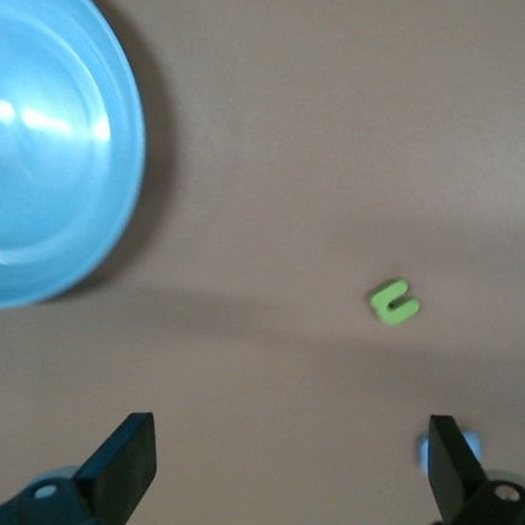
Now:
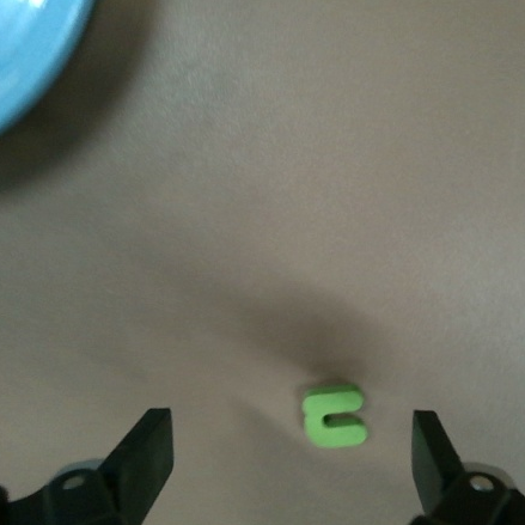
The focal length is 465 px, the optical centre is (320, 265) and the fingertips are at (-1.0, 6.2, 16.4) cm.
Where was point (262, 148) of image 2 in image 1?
[276, 160]
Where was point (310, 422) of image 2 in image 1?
[380, 312]
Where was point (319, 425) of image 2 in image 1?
[386, 311]
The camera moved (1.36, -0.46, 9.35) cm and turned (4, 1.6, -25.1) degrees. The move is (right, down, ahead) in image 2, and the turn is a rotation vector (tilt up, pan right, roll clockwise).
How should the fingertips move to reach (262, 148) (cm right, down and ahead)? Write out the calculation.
Match in image 1: (276, 160)
Lens distortion: small
Corrected for the turn = (276, 160) rotated by (-4, -1.6, 25.1) degrees = (305, 181)
Shift in x = 305 − 262 = 43 px
Pixels from centre = 305 − 320 = -15 px
Depth = (focal length × move right − pixels from centre × move ahead) ÷ shift = (465 × 1.36 − (-15) × 9.35) ÷ 43 = (632.4 − (-140.25)) ÷ 43 = 772.65 ÷ 43 = 18.0 cm
Right of the camera = (x − centre x) × depth ÷ focal length = (262 − 320) × 18.0 ÷ 465 = -2.2 cm
Down from the camera = (y − centre y) × depth ÷ focal length = (148 − 265) × 18.0 ÷ 465 = -4.5 cm
Offset = (right, down, depth) − fingertips = (-2.2, -4.5, 18.0) − (-1.0, 6.2, 16.4) = (-1.2, -10.7, 1.6) cm
Would the fingertips close on that exact spot? no
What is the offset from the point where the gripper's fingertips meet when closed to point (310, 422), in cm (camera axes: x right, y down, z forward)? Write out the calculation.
Match in image 1: (380, 312)
Lens distortion: small
Corrected for the turn = (380, 312) rotated by (-4, -1.6, 25.1) degrees = (335, 362)
Shift in y = 362 − 422 = -60 px
Pixels from centre = 362 − 265 = 97 px
Depth = (focal length × move down − pixels from centre × move ahead) ÷ shift = (465 × (-0.46) − 97 × 9.35) ÷ (-60) = (-213.9 − 906.95) ÷ (-60) = -1120.85 ÷ (-60) = 18.7 cm
Right of the camera = (x − centre x) × depth ÷ focal length = (310 − 320) × 18.7 ÷ 465 = -0.4 cm
Down from the camera = (y − centre y) × depth ÷ focal length = (422 − 265) × 18.7 ÷ 465 = 6.3 cm
Offset = (right, down, depth) − fingertips = (-0.4, 6.3, 18.7) − (-1.0, 6.2, 16.4) = (0.6, 0.1, 2.3) cm
Would the fingertips close on that exact spot? no
